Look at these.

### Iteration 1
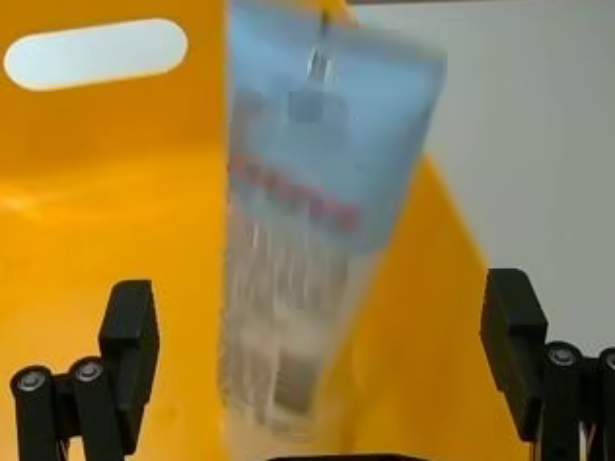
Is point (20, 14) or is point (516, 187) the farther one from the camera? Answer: point (516, 187)
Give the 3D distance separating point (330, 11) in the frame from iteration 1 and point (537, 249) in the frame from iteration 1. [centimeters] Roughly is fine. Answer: 17 cm
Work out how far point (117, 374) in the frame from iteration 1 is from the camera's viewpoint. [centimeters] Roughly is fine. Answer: 15 cm

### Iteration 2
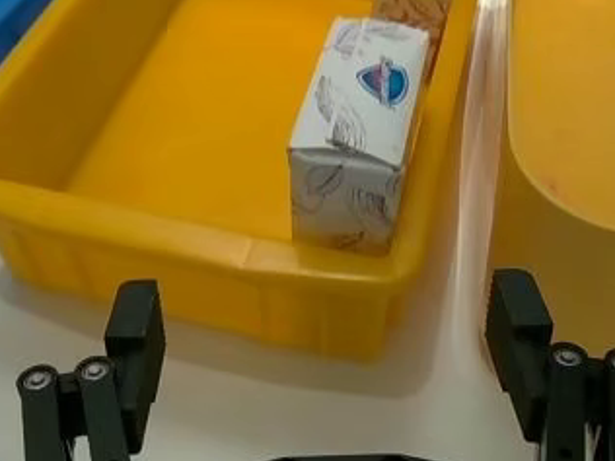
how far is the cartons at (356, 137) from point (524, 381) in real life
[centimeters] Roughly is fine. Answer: 9 cm
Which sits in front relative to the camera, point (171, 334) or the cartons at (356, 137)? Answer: the cartons at (356, 137)
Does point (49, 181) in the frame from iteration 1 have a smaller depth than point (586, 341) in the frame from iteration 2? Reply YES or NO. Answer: NO
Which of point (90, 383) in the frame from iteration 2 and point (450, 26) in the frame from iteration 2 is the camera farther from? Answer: point (450, 26) in the frame from iteration 2

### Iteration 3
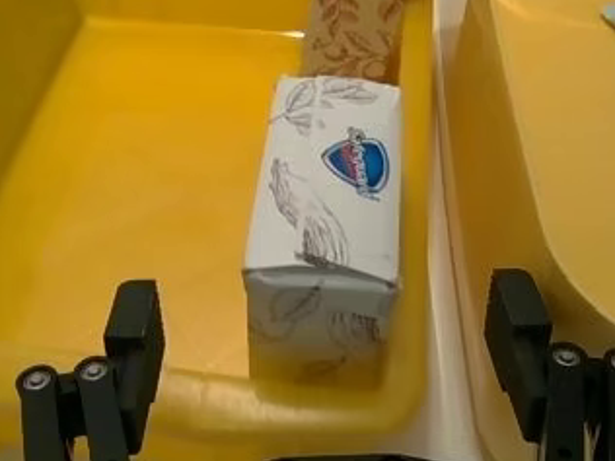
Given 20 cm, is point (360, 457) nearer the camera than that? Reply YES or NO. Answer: YES
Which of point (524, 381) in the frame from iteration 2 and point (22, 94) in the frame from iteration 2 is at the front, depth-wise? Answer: point (524, 381) in the frame from iteration 2

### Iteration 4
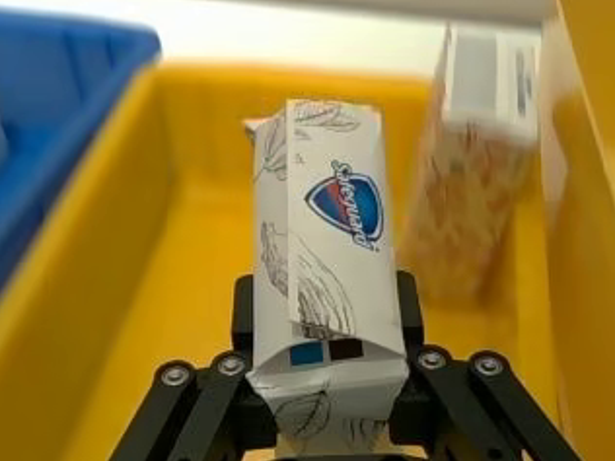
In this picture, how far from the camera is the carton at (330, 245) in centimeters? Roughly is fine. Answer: 15 cm

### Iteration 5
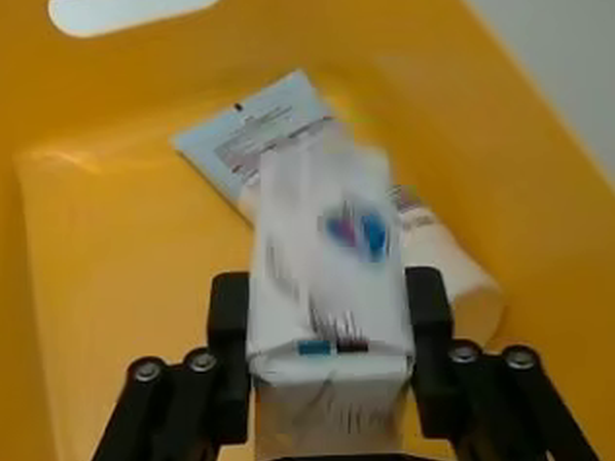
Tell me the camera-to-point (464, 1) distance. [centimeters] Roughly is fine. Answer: 26 cm
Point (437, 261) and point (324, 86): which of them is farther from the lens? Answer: point (324, 86)
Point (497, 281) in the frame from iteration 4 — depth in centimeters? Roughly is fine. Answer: 31 cm
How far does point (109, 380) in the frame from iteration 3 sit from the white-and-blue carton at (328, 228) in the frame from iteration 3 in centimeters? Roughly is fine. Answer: 5 cm
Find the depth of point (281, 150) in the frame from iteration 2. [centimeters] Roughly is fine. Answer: 36 cm
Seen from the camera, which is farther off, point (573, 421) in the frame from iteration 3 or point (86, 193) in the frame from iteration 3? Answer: point (86, 193) in the frame from iteration 3
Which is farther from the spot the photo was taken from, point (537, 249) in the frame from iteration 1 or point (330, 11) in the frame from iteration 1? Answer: point (537, 249) in the frame from iteration 1
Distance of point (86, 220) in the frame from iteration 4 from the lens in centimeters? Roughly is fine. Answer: 28 cm
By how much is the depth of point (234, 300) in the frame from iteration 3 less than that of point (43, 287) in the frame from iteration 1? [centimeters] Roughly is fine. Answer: 7 cm
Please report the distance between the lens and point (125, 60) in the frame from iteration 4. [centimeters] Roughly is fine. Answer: 35 cm
